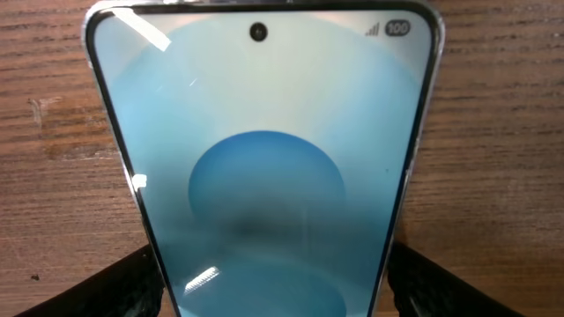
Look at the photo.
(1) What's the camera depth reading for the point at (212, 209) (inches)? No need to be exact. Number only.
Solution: 3
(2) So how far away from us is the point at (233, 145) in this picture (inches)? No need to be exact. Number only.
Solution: 3
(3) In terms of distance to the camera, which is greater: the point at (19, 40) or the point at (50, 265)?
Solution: point at (50, 265)
